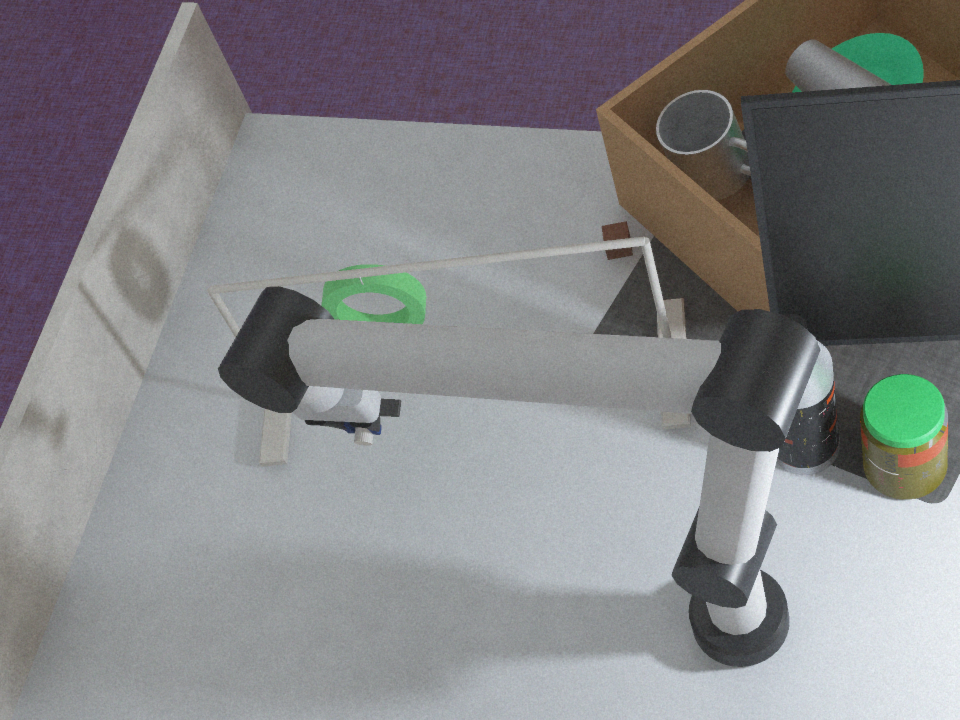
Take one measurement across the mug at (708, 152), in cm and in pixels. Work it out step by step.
True span ≈ 12.0 cm
Endpoints: (681, 95), (729, 195)
Apparent span = √((729 − 681)² + (195 − 95)²) = 111 px
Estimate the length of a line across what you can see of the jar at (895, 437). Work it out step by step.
True span ≈ 8.0 cm
Endpoints: (861, 437), (947, 437)
Apparent span = 947 − 861 = 86 px
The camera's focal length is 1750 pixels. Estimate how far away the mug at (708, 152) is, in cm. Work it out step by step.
Depth = focal length × true span / apparent span = 1750 × 12.0 / 111 = 189.2 cm
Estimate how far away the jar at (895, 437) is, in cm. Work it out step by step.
Depth = focal length × true span / apparent span = 1750 × 8.0 / 86 = 162.8 cm
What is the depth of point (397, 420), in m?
1.93
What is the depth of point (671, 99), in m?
1.93
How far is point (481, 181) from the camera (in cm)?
208.2
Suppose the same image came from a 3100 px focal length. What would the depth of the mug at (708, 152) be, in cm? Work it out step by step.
Depth = focal length × true span / apparent span = 3100 × 12.0 / 111 = 335.1 cm
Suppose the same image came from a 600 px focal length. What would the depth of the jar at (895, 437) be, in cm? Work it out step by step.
Depth = focal length × true span / apparent span = 600 × 8.0 / 86 = 55.8 cm
